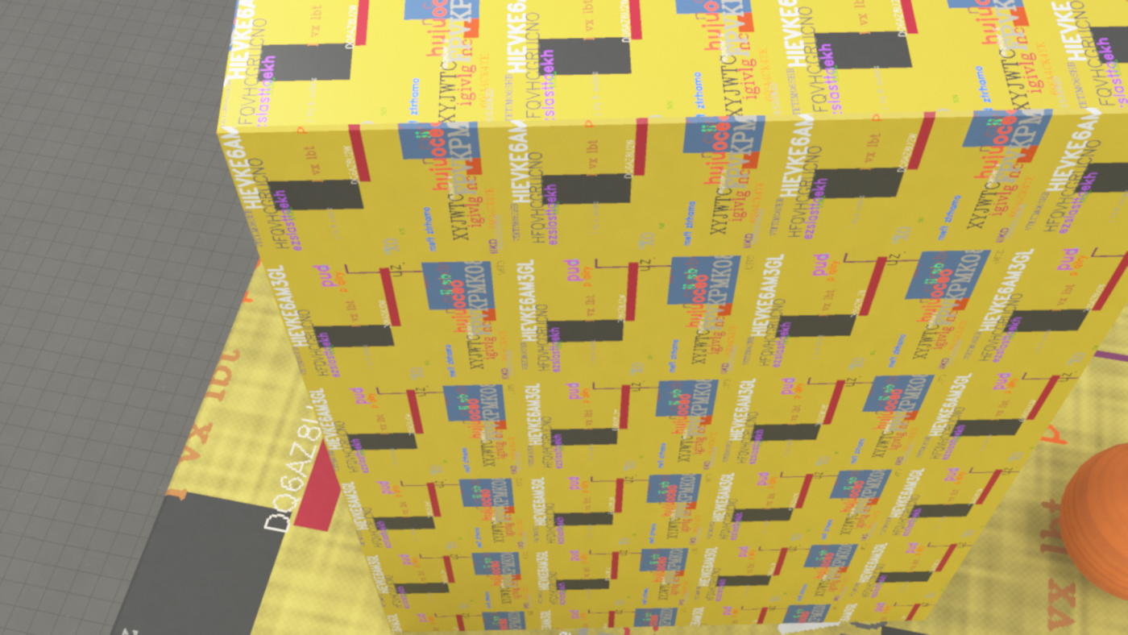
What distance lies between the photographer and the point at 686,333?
0.314 metres

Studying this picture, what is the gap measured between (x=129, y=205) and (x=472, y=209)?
1174 mm

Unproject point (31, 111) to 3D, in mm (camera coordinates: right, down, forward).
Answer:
(-567, -219, 1431)

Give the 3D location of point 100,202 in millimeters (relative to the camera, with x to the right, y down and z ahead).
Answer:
(-471, -117, 1365)

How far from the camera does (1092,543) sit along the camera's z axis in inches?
18.16

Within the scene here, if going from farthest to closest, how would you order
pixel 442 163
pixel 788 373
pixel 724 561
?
pixel 724 561, pixel 788 373, pixel 442 163

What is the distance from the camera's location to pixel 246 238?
1339 millimetres

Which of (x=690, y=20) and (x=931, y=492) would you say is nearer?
(x=690, y=20)

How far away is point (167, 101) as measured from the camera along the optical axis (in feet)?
4.714

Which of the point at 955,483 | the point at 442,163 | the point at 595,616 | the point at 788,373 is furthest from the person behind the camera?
the point at 595,616

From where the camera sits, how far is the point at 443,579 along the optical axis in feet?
1.451

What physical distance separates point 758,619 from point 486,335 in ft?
0.708

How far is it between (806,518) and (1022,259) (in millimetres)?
139

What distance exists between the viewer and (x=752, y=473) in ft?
1.243

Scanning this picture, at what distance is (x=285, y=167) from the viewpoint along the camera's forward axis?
0.259 metres

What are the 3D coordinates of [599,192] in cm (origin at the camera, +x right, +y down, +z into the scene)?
(0.7, -2.5, 26.8)

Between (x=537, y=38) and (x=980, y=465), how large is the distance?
0.636 feet

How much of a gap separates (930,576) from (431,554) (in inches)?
6.55

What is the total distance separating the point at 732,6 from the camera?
0.871ft

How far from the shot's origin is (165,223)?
53.16 inches

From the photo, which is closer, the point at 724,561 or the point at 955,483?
the point at 955,483

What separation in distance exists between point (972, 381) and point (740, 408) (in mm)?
58

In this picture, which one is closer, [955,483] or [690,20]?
[690,20]
